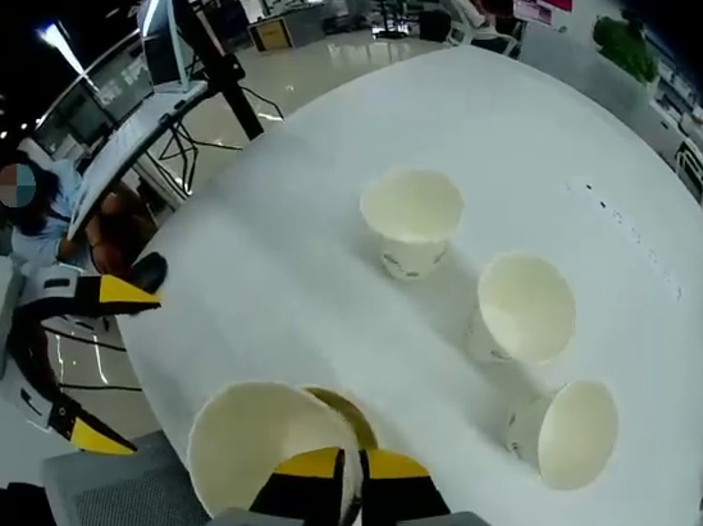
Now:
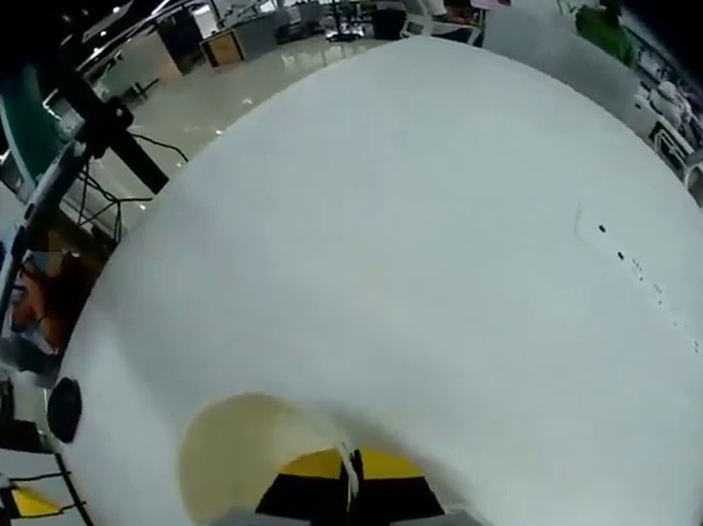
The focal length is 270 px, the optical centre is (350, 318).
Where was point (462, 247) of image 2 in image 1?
[490, 178]
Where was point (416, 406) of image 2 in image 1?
[466, 248]
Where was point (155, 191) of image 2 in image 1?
[251, 136]
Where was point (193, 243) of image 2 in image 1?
[308, 159]
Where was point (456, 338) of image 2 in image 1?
[488, 218]
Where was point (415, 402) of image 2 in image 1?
[466, 245]
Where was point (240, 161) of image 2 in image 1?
[338, 118]
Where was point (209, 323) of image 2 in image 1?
[326, 199]
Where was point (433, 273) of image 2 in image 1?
[473, 187]
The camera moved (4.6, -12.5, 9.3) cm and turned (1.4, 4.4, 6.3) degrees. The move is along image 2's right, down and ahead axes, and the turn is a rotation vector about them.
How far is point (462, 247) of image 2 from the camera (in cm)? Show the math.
Match in image 1: (490, 178)
Lens distortion: too large to triangulate
Estimated depth ≈ 18.0 cm
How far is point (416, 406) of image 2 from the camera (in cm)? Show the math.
Match in image 1: (466, 248)
Lens distortion: too large to triangulate
Estimated depth ≈ 15.1 cm
